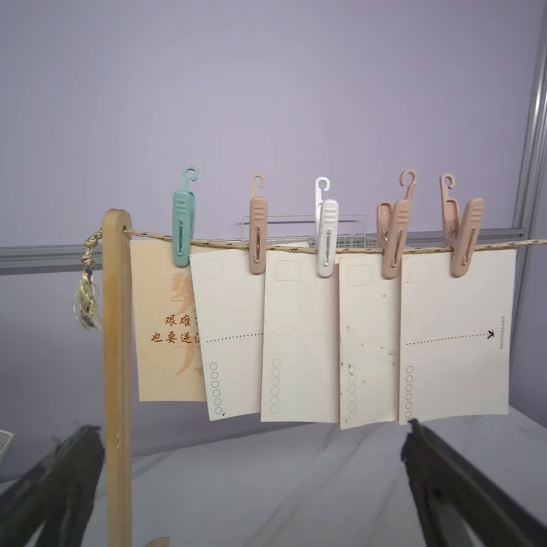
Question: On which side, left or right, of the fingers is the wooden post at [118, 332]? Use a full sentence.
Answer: Compared with the jaws, the wooden post at [118, 332] is off to the left.

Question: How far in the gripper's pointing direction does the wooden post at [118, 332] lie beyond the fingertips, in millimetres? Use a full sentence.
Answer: The forward distance from the fingertips along the tool axis to the wooden post at [118, 332] is 118 millimetres.

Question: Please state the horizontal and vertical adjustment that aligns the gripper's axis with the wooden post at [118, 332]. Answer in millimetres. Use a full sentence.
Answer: The in-plane displacement from the gripper axis to the wooden post at [118, 332] amounts to 102 millimetres to the left and 52 millimetres down.

